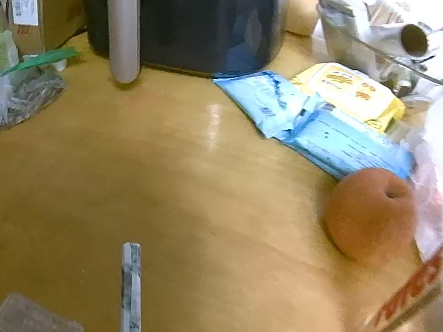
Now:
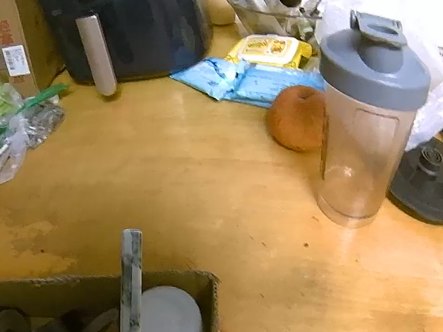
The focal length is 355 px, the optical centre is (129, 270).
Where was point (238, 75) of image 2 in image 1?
[304, 113]
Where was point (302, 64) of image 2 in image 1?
[389, 127]
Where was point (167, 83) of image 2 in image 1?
[207, 88]
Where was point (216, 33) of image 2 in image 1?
[286, 42]
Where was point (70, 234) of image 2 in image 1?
[7, 282]
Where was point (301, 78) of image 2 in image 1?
[386, 152]
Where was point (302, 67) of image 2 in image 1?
[388, 131]
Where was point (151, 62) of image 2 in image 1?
[195, 55]
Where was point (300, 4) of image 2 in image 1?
[422, 56]
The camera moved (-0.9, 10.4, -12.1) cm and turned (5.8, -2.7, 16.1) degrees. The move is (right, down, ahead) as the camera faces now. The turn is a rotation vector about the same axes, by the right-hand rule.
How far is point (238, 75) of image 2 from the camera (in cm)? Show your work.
Match in image 1: (304, 113)
Lens distortion: too large to triangulate
Estimated depth ≈ 43.4 cm
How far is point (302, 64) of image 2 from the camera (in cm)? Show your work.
Match in image 1: (389, 127)
Lens distortion: too large to triangulate
Estimated depth ≈ 41.8 cm
